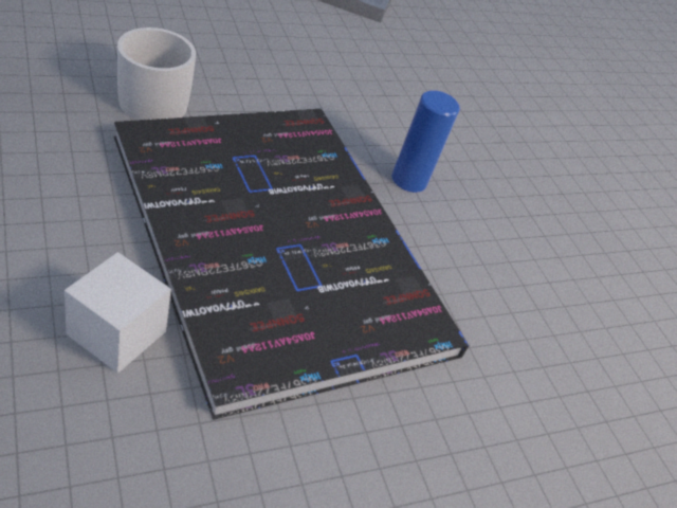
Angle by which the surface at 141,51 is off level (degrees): 89
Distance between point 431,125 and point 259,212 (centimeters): 12.0
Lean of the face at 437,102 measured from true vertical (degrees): 90
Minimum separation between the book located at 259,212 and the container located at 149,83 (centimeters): 0.9
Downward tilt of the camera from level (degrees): 44
